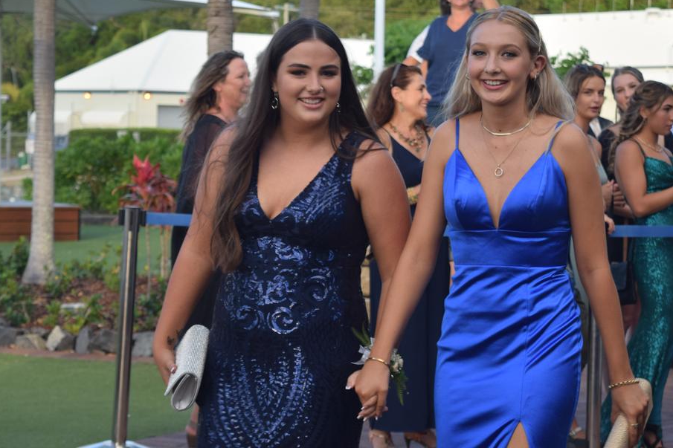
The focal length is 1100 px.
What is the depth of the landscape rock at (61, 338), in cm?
893.0
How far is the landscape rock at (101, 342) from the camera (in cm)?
882.8
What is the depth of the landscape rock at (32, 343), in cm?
902.3
